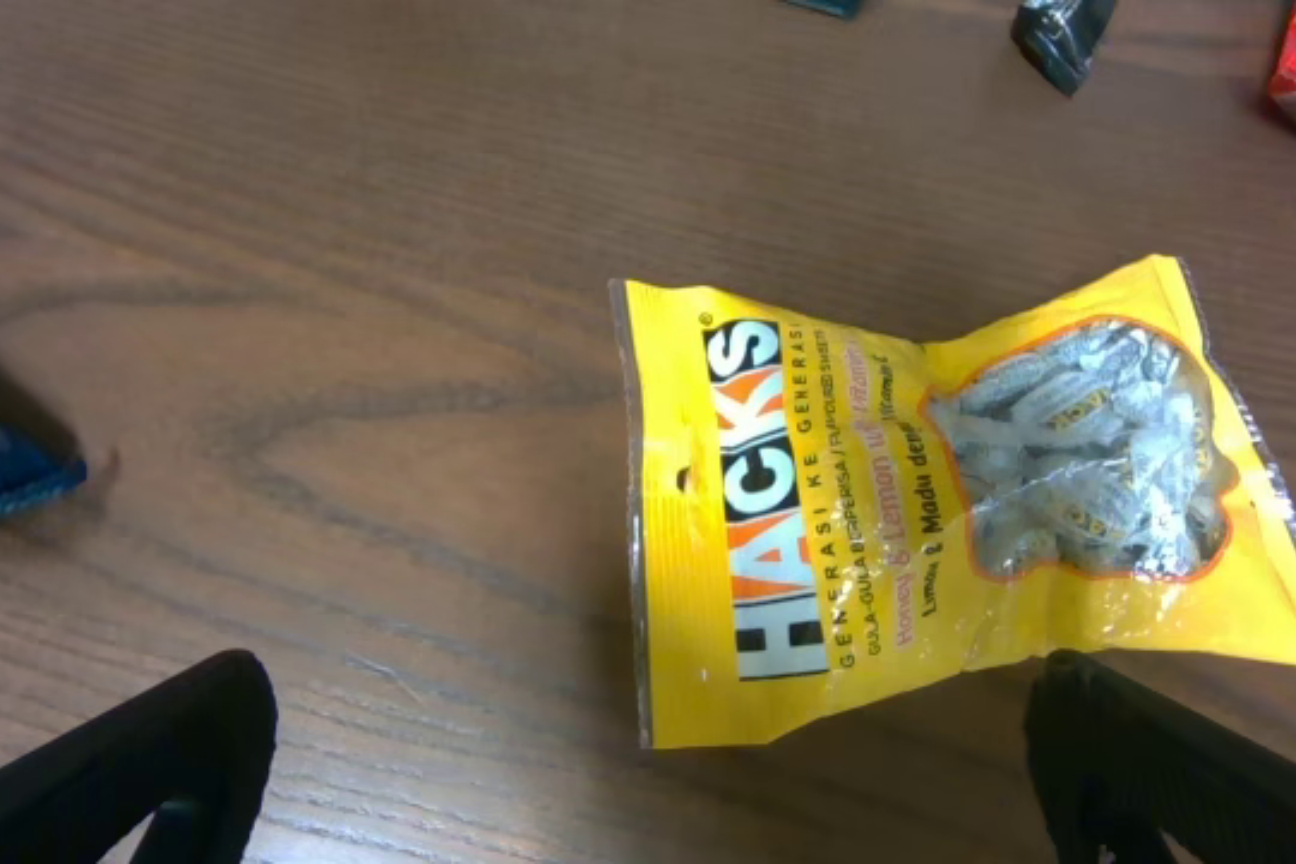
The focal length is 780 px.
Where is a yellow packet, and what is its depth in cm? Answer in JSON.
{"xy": [927, 512], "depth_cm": 17.6}
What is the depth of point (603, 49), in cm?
27.4
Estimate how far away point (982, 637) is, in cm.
17.4
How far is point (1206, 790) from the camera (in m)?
0.07
